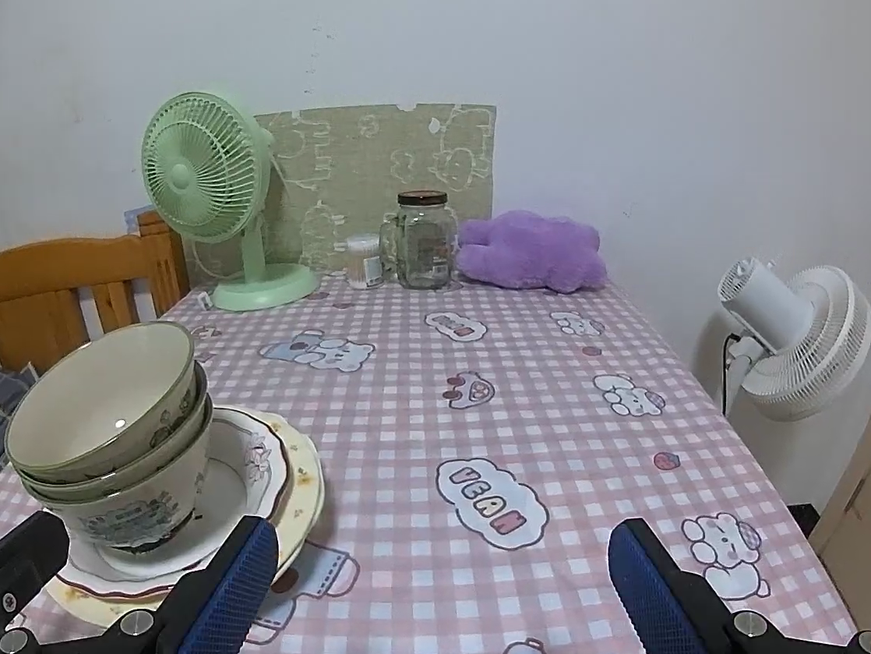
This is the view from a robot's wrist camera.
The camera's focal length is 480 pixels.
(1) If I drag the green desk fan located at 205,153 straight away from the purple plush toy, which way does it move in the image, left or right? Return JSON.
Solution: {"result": "left"}
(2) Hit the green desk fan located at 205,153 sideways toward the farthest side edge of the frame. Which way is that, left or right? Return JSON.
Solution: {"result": "right"}
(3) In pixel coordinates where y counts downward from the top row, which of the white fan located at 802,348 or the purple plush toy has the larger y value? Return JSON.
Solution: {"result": "the white fan"}
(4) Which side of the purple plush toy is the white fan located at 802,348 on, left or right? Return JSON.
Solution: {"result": "right"}
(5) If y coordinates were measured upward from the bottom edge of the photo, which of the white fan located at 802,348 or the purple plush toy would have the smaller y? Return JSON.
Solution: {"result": "the white fan"}
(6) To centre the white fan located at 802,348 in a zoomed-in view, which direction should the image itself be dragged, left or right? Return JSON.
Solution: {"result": "left"}
